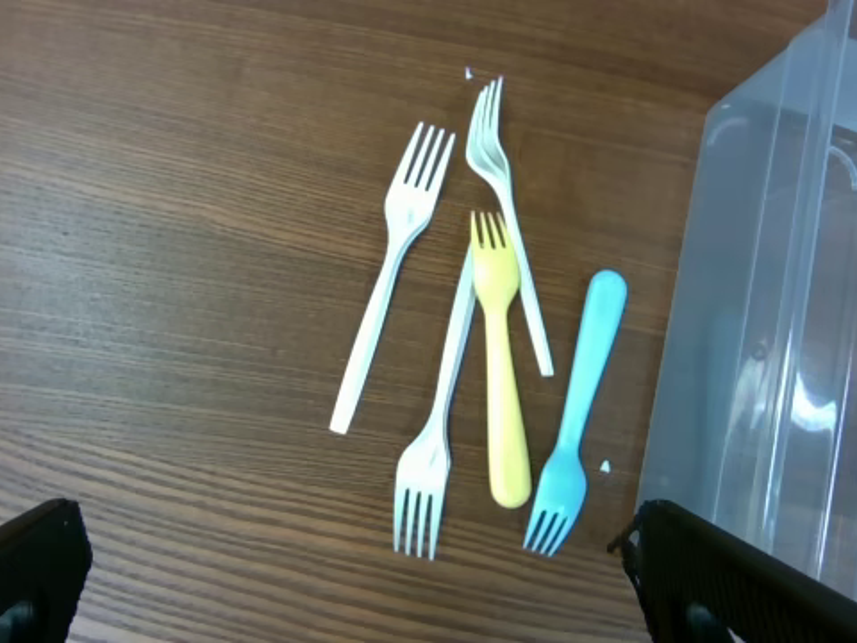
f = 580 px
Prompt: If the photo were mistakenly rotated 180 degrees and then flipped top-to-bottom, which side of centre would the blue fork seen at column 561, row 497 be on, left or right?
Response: Left

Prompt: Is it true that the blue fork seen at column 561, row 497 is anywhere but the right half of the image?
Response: No

